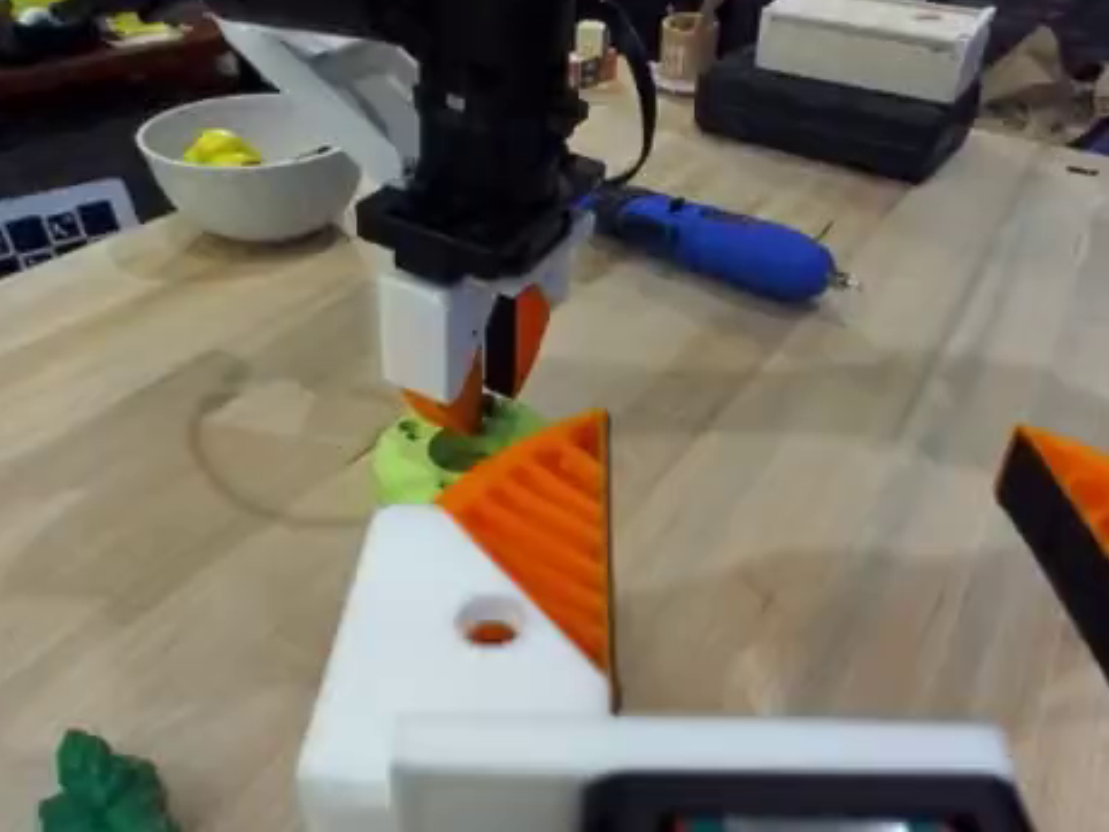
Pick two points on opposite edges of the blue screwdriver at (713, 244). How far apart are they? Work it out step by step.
Physical size ≈ 4.5 cm
Edge pixels: (703, 276), (724, 212)
Size in the image = sqrt((724 - 703)^2 + (276 - 212)^2) = 67 px
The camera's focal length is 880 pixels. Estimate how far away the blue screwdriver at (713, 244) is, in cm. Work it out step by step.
Depth = focal length * physical size / size in the image = 880 * 4.5 / 67 = 59.1 cm
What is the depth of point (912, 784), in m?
0.11
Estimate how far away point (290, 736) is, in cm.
31.6
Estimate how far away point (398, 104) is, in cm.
36.6
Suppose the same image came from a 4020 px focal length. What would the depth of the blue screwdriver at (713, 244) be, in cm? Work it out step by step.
Depth = focal length * physical size / size in the image = 4020 * 4.5 / 67 = 270.0 cm
